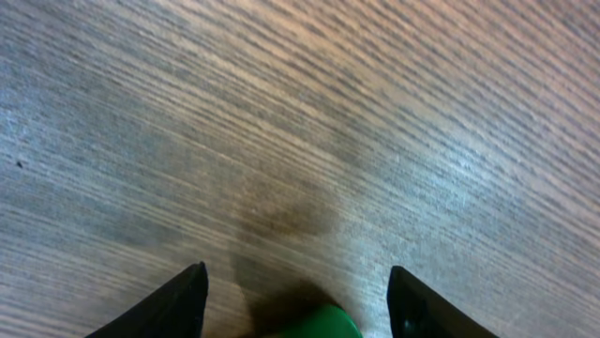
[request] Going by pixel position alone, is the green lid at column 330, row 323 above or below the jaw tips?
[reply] below
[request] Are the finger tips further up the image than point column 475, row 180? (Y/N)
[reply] N
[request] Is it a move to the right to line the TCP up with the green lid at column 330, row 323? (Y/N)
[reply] Y
